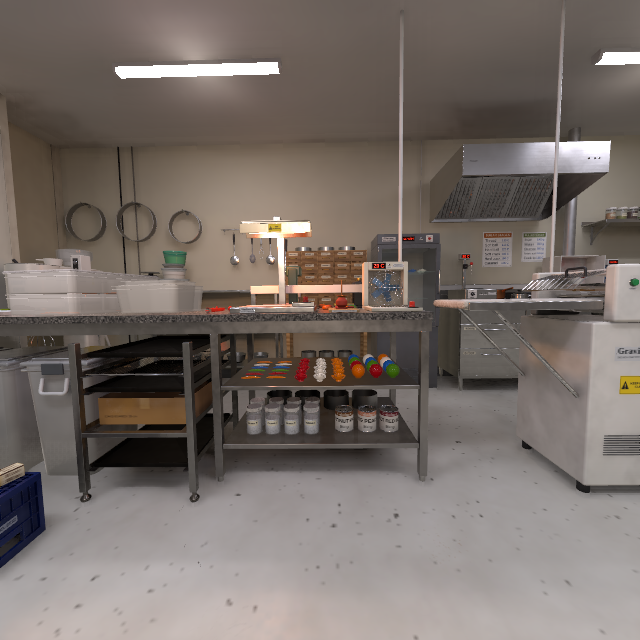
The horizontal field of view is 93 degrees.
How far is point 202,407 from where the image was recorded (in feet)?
5.175

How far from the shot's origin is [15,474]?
3.795 ft

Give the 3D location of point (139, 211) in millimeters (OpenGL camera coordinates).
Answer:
(-2025, 1217, -3387)

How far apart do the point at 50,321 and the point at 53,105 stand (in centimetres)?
240.3

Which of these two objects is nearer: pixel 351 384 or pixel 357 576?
pixel 357 576

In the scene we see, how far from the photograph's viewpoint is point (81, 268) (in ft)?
8.598

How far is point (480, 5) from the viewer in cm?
175.3

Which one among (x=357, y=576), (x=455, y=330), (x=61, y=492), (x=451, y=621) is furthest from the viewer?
(x=455, y=330)

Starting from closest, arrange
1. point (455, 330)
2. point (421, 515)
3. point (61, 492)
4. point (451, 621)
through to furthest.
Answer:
point (451, 621) < point (421, 515) < point (61, 492) < point (455, 330)

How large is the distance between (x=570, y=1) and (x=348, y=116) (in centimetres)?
160.0

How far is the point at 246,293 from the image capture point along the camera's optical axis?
3437 mm

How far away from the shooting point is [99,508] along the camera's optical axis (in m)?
1.345

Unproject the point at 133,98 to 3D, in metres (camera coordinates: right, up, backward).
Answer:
(-1.560, 1.853, -2.527)

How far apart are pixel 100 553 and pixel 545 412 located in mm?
2101

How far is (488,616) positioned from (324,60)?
3.021m

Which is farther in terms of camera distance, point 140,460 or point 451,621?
point 140,460

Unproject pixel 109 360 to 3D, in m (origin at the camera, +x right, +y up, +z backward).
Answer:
(-1.167, -0.225, -1.675)

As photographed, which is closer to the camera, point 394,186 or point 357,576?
point 357,576

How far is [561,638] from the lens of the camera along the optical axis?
815 mm

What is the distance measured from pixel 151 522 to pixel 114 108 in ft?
10.623

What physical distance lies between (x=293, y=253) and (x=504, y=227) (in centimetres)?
234.2

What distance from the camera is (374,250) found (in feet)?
10.140

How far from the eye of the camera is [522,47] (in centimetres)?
205.7
